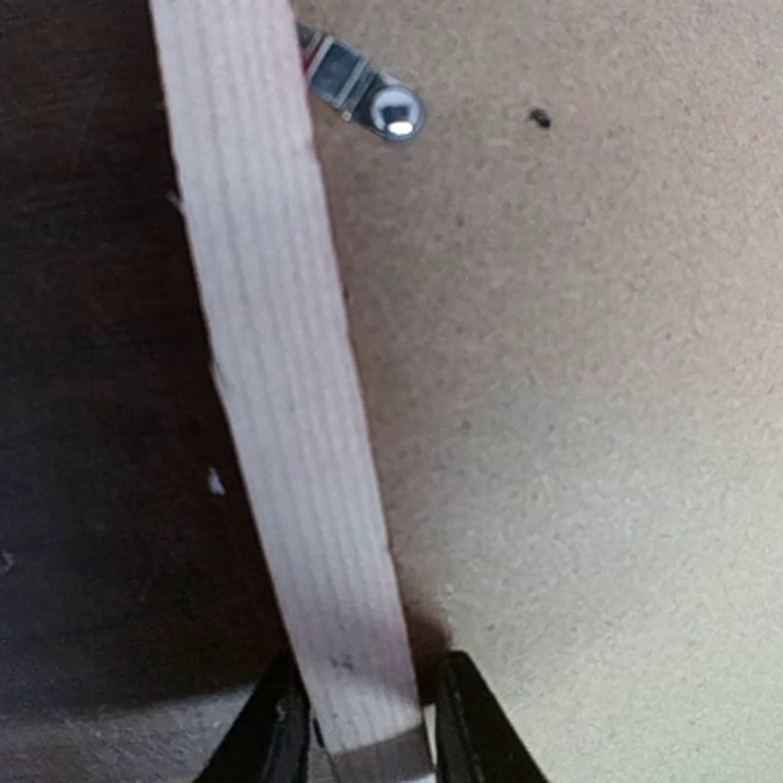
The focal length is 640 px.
> How far is the small metal clip from my fingertips (centimeters)? A rough figure will do.
9
